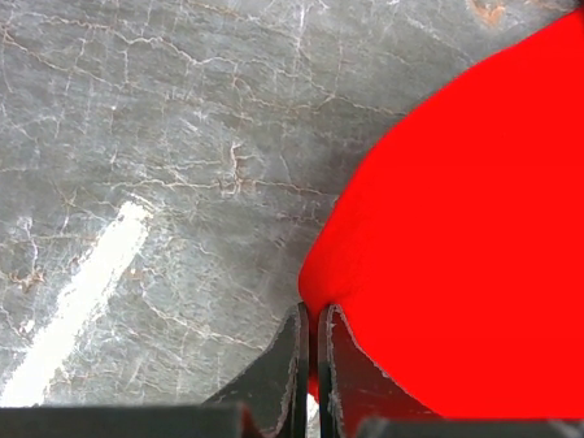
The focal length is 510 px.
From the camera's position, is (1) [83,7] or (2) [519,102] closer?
(1) [83,7]

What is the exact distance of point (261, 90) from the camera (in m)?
0.221

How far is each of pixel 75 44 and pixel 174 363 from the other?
0.438 feet

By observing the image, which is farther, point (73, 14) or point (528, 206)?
point (528, 206)

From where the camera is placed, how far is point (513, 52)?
233 millimetres

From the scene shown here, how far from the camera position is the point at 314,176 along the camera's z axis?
8.84 inches

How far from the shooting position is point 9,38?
0.205 meters

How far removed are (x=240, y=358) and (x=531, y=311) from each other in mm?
137

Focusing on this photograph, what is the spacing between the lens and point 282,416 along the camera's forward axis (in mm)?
71

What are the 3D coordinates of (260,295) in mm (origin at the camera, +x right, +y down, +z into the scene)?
(-14, 33, 220)

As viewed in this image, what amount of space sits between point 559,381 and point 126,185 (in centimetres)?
22.0

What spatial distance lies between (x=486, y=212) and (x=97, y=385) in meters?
0.184

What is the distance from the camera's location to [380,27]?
0.757ft

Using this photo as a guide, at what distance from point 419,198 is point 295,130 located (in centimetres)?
6.2

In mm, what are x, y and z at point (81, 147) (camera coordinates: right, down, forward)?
(-83, -28, 209)

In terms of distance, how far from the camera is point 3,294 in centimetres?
20.2

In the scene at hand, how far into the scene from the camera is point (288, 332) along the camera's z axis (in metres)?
0.116

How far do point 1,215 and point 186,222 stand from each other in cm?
7.0

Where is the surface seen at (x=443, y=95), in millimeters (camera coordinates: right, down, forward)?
(67, -54, 225)

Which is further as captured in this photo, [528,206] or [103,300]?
[528,206]

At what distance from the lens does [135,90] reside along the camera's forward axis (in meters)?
0.213
